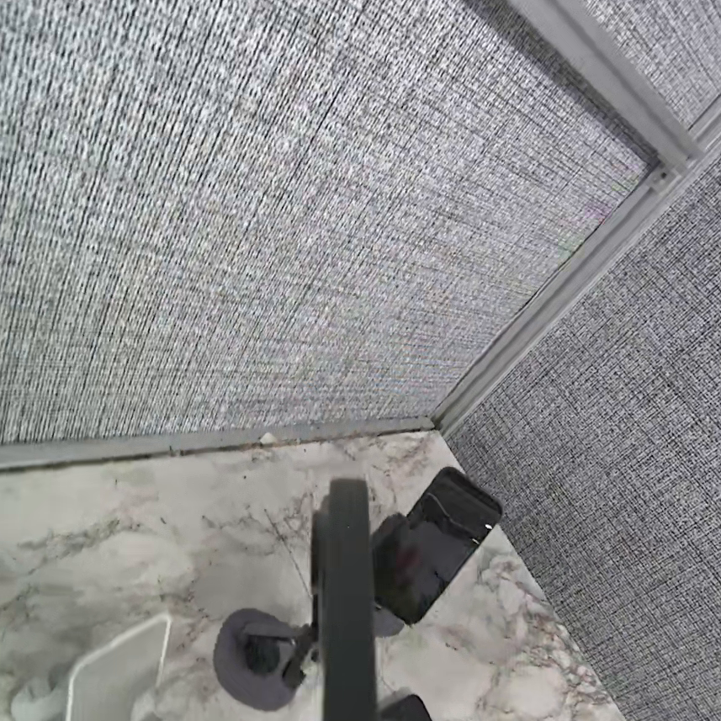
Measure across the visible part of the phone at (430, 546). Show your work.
True size ≈ 7.9 cm
Edges: (392, 516), (460, 569)
Size in the image = √((460 - 392)² + (569 - 516)²) = 86 px
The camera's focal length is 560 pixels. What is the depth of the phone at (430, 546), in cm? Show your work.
Distance from the camera = focal length × true size / size in the image = 560 × 7.9 / 86 = 51.4 cm
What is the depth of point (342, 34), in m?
0.390
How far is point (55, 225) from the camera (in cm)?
39.1
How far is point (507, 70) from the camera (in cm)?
48.5
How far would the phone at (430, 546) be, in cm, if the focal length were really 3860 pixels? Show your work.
Distance from the camera = focal length × true size / size in the image = 3860 × 7.9 / 86 = 354.6 cm
